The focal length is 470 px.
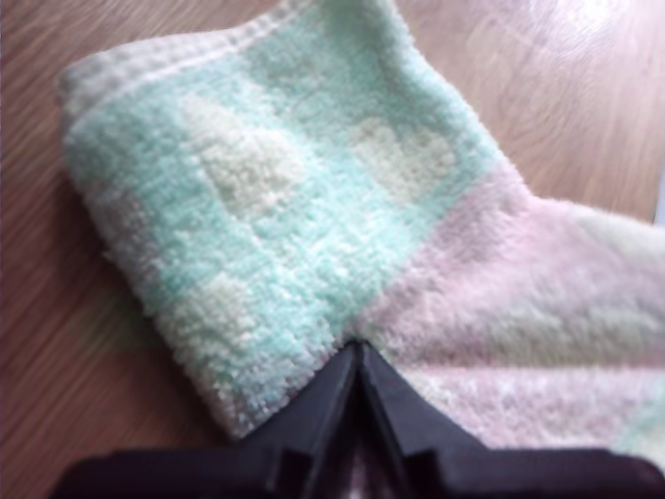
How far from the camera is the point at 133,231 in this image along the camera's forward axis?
0.359 ft

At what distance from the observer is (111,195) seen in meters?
0.109

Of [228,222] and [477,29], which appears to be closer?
[228,222]

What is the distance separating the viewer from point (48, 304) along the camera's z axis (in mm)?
105

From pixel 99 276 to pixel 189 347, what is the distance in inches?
1.07

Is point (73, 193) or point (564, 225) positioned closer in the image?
point (73, 193)

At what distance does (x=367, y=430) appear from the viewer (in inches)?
4.36

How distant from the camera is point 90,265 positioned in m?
0.110

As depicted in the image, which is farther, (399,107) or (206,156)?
(399,107)

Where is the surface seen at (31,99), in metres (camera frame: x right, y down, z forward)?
(-0.075, -0.038, 0.114)

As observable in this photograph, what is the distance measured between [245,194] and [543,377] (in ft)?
0.341

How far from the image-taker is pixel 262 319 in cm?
11.7

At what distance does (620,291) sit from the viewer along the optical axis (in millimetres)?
158

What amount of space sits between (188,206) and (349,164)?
0.054 m

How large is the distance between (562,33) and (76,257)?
223mm

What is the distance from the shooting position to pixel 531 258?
0.157 m

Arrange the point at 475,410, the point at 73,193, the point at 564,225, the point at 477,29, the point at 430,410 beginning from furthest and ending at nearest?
the point at 477,29, the point at 564,225, the point at 475,410, the point at 73,193, the point at 430,410

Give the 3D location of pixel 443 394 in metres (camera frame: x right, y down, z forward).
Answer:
(0.029, 0.039, 0.133)

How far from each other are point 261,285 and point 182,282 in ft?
0.064

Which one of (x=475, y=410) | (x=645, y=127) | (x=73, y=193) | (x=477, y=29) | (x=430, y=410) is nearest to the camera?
(x=430, y=410)

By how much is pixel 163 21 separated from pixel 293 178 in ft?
0.189

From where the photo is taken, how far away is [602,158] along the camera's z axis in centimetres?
20.7

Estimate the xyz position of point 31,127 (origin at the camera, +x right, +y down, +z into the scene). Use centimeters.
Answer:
(-7.3, -3.0, 11.2)
